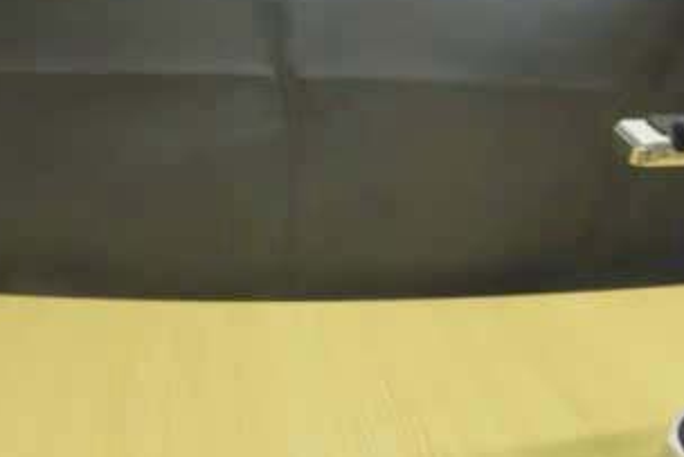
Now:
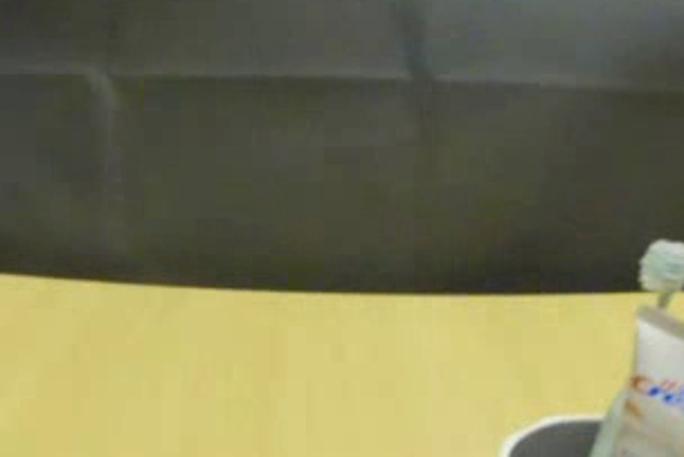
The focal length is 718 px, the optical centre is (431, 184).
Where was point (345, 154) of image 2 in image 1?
[206, 154]
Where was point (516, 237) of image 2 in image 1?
[387, 239]
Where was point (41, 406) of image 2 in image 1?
out of view
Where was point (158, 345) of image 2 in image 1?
[13, 359]
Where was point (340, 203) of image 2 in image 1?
[203, 206]
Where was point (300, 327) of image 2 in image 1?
[159, 338]
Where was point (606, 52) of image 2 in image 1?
[479, 46]
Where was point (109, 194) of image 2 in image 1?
out of view
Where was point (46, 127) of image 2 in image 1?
out of view
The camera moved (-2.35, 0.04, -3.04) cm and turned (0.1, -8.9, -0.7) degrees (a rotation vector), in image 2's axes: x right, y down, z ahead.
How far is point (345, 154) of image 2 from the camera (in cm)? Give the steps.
In image 1: (206, 154)
Lens distortion: too large to triangulate
Depth ≈ 75.4 cm
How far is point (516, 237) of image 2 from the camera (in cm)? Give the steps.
In image 1: (387, 239)
Lens distortion: too large to triangulate
Depth ≈ 79.3 cm
